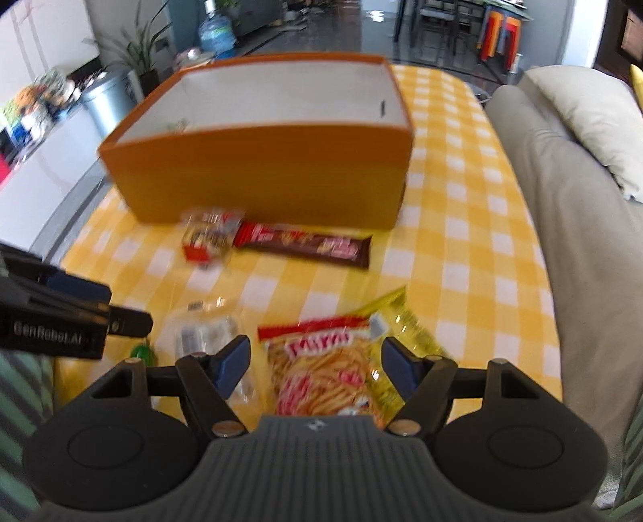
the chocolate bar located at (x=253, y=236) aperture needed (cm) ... 2.4
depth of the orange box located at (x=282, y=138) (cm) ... 21.3
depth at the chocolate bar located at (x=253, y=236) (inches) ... 10.8
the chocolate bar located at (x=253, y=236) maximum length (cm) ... 12.5
